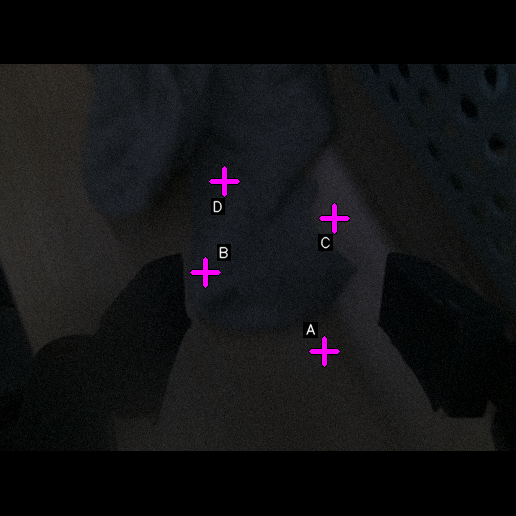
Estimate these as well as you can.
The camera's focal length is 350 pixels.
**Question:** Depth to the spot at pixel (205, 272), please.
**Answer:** approximately 0.165 meters

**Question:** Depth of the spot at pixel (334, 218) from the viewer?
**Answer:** approximately 0.163 meters

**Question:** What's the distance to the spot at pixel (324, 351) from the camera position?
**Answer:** approximately 0.154 meters

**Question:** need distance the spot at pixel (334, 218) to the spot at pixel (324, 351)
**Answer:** approximately 0.061 meters

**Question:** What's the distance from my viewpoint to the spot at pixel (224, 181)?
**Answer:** approximately 0.172 meters

